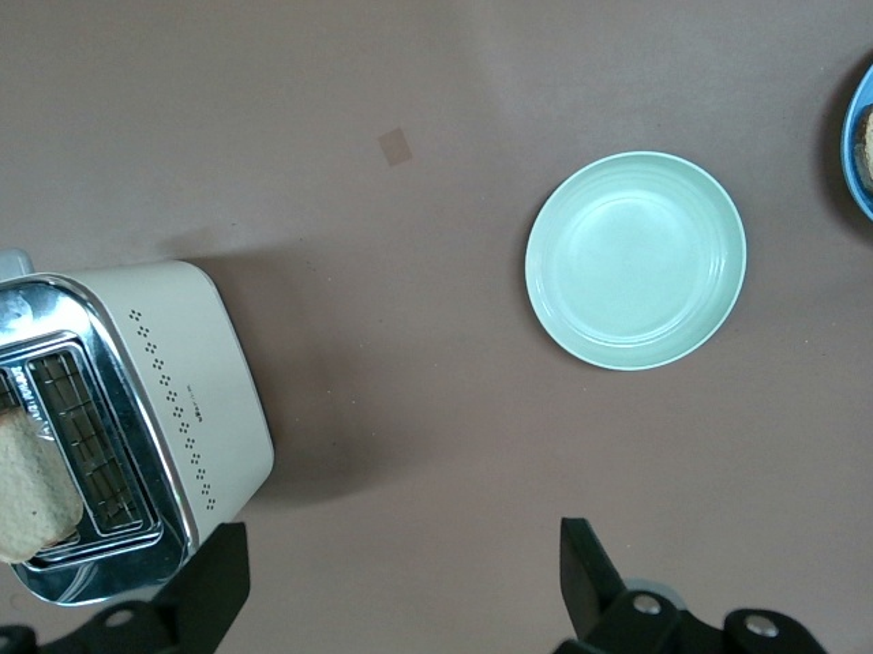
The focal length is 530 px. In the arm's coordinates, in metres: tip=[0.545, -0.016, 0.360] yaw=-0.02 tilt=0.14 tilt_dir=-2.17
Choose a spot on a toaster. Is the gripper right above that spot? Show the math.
Toaster: pixel (123, 360)
Where the gripper would land: (459, 319)
Offset right in the picture ≈ -0.226 m
Offset up in the picture ≈ 0.004 m
Picture right, in the arm's axes = (cos(yaw), sin(yaw)) = (cos(-0.02), sin(-0.02)) = (1.000, -0.020)
Picture up, in the arm's axes = (-sin(yaw), cos(yaw)) = (0.020, 1.000)
Move = offset right × picture right + offset up × picture up = -0.226 × (1.000, -0.020) + 0.004 × (0.020, 1.000) = (-0.226, 0.009) m
Goal = tip + move = (0.545, -0.016) + (-0.226, 0.009) = (0.319, -0.007) m
Distance to move = √((-0.226)² + 0.009²) = 0.226 m
Lined up (within 0.02 m)? 0.226 ≥ 0.02, so no
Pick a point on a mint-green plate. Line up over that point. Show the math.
Mint-green plate: pixel (634, 265)
Where the gripper would land: (459, 319)
Offset right in the picture ≈ 0.167 m
Offset up in the picture ≈ 0.053 m
Picture right, in the arm's axes = (cos(yaw), sin(yaw)) = (cos(-0.02), sin(-0.02)) = (1.000, -0.020)
Picture up, in the arm's axes = (-sin(yaw), cos(yaw)) = (0.020, 1.000)
Move = offset right × picture right + offset up × picture up = 0.167 × (1.000, -0.020) + 0.053 × (0.020, 1.000) = (0.168, 0.050) m
Goal = tip + move = (0.545, -0.016) + (0.168, 0.050) = (0.713, 0.034) m
Distance to move = √(0.168² + 0.050²) = 0.175 m
Lined up before moving (within 0.02 m)? 0.175 ≥ 0.02, so no
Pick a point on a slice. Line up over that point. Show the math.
Slice: pixel (41, 500)
Where the gripper would land: (459, 319)
Offset right in the picture ≈ -0.295 m
Offset up in the picture ≈ -0.097 m
Picture right, in the arm's axes = (cos(yaw), sin(yaw)) = (cos(-0.02), sin(-0.02)) = (1.000, -0.020)
Picture up, in the arm's axes = (-sin(yaw), cos(yaw)) = (0.020, 1.000)
Move = offset right × picture right + offset up × picture up = -0.295 × (1.000, -0.020) + (-0.097) × (0.020, 1.000) = (-0.297, -0.091) m
Goal = tip + move = (0.545, -0.016) + (-0.297, -0.091) = (0.248, -0.107) m
Distance to move = √((-0.297)² + (-0.091)²) = 0.311 m
Lined up before moving (within 0.02 m)? 0.311 ≥ 0.02, so no
